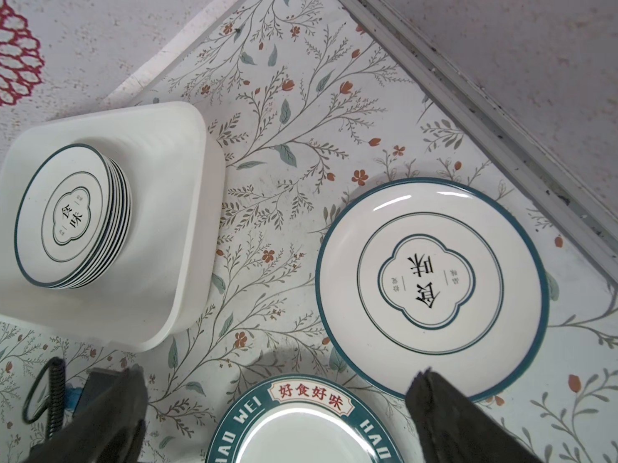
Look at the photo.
1. Is a left pan the correct fix for the top plate at 433,254 being off-centre?
no
2. If someone blew on the top plate at 433,254 from the side facing away from the middle of the photo, which way would it drift in the image, left or right?
left
